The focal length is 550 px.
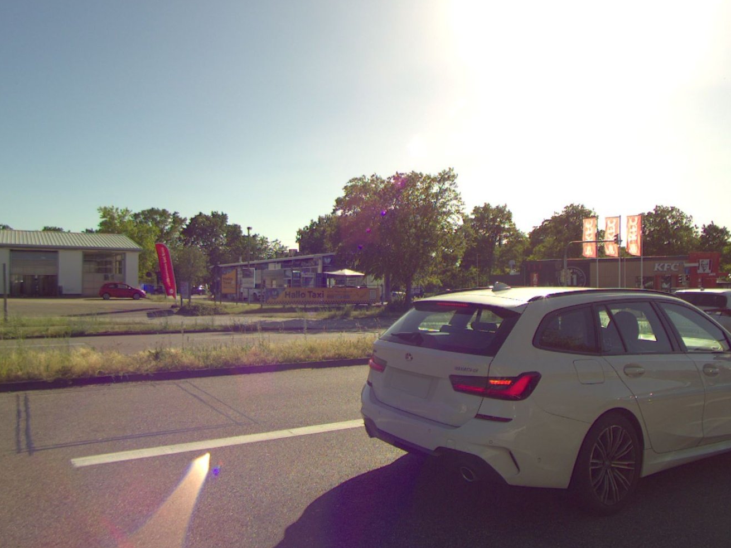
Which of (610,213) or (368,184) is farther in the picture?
(610,213)

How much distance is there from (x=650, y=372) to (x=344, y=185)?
30473 millimetres

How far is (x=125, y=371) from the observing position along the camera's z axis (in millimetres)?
7856

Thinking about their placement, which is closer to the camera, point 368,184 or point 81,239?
point 368,184

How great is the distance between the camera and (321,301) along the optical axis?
3520cm

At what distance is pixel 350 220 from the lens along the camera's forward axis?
3352 cm

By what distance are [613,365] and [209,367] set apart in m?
6.36

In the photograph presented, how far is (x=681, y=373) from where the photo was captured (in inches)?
166

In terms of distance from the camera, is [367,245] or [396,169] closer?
[367,245]

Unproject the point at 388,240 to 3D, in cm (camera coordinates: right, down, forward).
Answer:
(123, -178, 3031)

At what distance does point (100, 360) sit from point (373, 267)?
24.3 m

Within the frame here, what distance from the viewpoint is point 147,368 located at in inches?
318

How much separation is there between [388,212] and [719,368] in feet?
97.9

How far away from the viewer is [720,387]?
4.47 meters

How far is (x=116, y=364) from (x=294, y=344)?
313cm

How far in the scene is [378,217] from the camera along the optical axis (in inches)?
1285

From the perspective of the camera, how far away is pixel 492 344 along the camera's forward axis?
139 inches

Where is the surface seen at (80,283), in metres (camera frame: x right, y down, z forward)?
(-27.36, 0.87, 51.14)

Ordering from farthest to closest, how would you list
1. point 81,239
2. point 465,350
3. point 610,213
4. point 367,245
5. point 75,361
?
point 610,213, point 81,239, point 367,245, point 75,361, point 465,350

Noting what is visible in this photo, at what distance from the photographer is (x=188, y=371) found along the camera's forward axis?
27.7ft

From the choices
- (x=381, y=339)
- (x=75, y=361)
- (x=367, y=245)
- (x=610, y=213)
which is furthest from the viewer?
(x=610, y=213)

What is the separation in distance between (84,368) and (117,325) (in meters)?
13.0

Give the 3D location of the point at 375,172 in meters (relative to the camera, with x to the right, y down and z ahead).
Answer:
(0.59, -6.05, 34.14)
